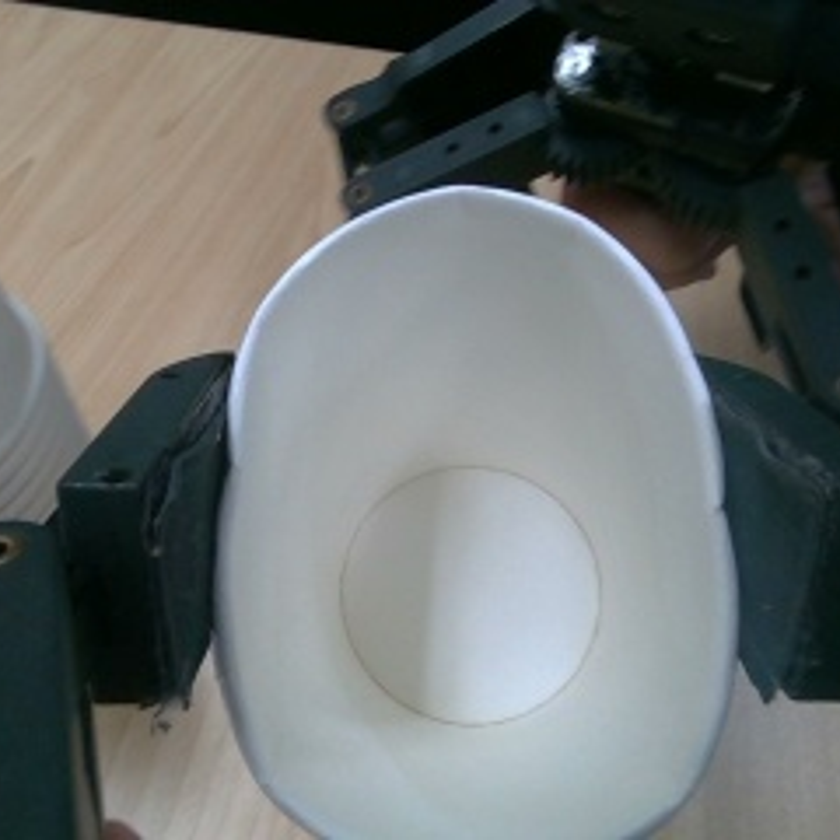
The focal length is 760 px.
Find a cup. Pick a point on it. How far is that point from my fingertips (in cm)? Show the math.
Where the fingertips would meet: pixel (473, 433), depth ≈ 11.2 cm
Cup: pixel (470, 579), depth ≈ 13.0 cm
Forward = object depth - fingertip depth = 13.0 - 11.2 = 1.8 cm
Right of the fingertips ≈ 0.1 cm
Down from the fingertips ≈ 2.5 cm
Straight-line distance = sqrt(forward^2 + right^2 + down^2) = sqrt(1.8^2 + 0.1^2 + 2.5^2) = 3.1 cm
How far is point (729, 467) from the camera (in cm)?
9.0
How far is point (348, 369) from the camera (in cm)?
10.9
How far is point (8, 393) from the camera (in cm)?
15.3
